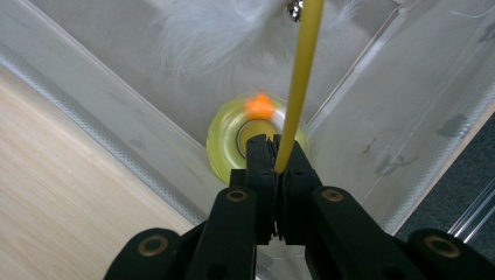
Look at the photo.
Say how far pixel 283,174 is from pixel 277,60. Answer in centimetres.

22.4 centimetres

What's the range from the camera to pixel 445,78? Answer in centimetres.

12.9 centimetres

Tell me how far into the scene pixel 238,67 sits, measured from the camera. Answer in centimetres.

28.6 centimetres

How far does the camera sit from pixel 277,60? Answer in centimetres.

28.6 centimetres

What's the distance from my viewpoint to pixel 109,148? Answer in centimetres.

9.5 centimetres

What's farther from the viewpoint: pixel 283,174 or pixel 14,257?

pixel 14,257

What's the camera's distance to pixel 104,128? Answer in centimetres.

9.8 centimetres

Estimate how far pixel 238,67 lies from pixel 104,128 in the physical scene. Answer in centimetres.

20.8 centimetres

